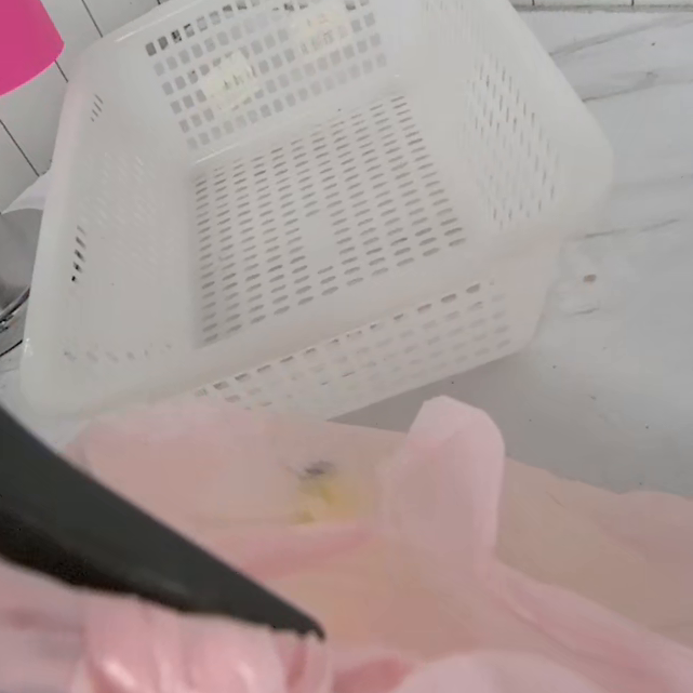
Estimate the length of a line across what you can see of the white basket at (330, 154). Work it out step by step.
True span ≈ 26.8 cm
Edge pixels: (33, 279), (569, 88)
Span in the image = √((569 - 33)² + (279 - 88)²) = 569 px
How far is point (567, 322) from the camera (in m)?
0.379
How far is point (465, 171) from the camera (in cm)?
46.0
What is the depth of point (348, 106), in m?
0.567
